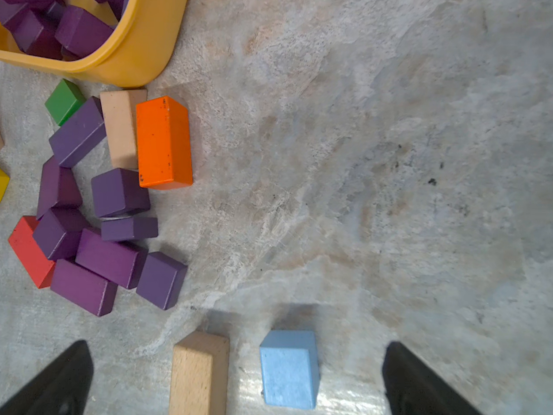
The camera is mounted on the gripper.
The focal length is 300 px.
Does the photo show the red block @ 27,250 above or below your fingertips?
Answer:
Above.
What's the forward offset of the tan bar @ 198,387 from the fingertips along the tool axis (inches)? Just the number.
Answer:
2.4
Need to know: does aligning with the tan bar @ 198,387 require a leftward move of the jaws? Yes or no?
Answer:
Yes.
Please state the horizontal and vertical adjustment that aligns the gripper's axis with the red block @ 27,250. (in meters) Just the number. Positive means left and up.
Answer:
(+0.209, -0.089)
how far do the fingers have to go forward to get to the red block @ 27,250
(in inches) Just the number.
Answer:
6.5
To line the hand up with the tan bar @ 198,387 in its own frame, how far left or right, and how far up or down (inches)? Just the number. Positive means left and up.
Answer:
(+1.3, -4.6)
